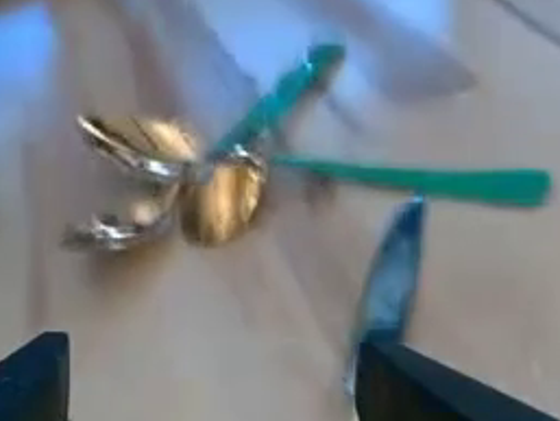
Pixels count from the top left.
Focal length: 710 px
How far is the spot at pixel [545, 88] from where the picture was taken? Answer in a sentence. Answer: It's about 34.6 centimetres away.
camera to the spot at pixel [223, 46] distance pls
Answer in a sentence. Answer: I'd estimate 43.4 centimetres.
How far off is the spot at pixel [312, 147] from the spot at pixel [478, 184]? Answer in a sentence. Answer: I'd say 7.6 centimetres.
I'd like the distance from the camera to the spot at pixel [380, 365]. Tell me briefly. Answer: Roughly 10.0 centimetres.
What's the camera's distance to the spot at pixel [478, 184]? Tell me briefly. Answer: 29.8 centimetres from the camera.
I'd like the distance from the camera to the spot at pixel [312, 147]. Tell me briefly. Answer: Roughly 33.6 centimetres.
how far away is the spot at pixel [223, 46] from the spot at pixel [545, 88]
Answer in a sentence. Answer: I get 18.1 centimetres.
